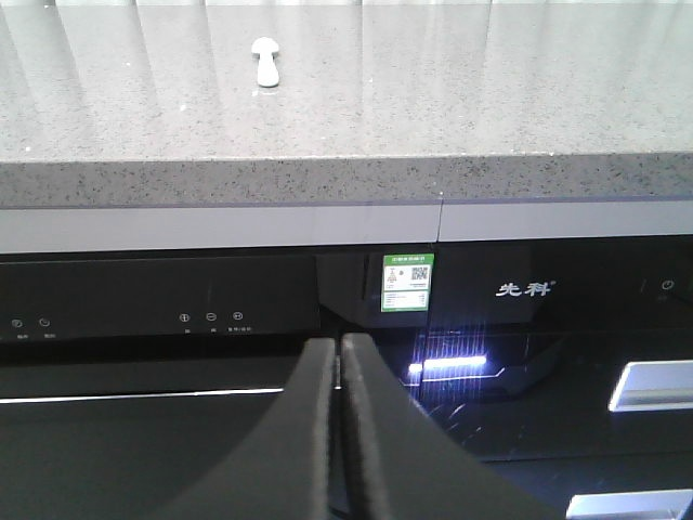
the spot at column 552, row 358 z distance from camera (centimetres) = 54.6
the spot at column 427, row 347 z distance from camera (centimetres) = 53.1
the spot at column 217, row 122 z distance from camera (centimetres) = 46.1
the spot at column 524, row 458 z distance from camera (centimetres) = 63.6
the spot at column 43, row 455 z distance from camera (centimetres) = 58.0
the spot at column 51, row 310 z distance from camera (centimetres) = 48.1
